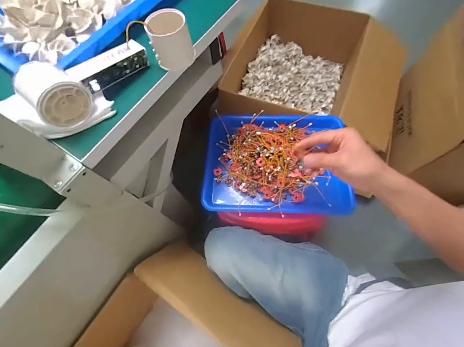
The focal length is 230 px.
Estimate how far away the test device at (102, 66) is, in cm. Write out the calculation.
Edges: (74, 80), (144, 47)
Physical size ≈ 9.9 cm
Apparent size = √((144 - 74)² + (80 - 47)²) = 77 px
Distance from the camera = focal length · physical size / apparent size = 230 · 9.9 / 77 = 29.6 cm
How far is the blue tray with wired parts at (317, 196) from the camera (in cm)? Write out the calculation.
Edges: (200, 195), (355, 195)
Physical size ≈ 36.7 cm
Apparent size = 355 - 200 = 155 px
Distance from the camera = focal length · physical size / apparent size = 230 · 36.7 / 155 = 54.5 cm
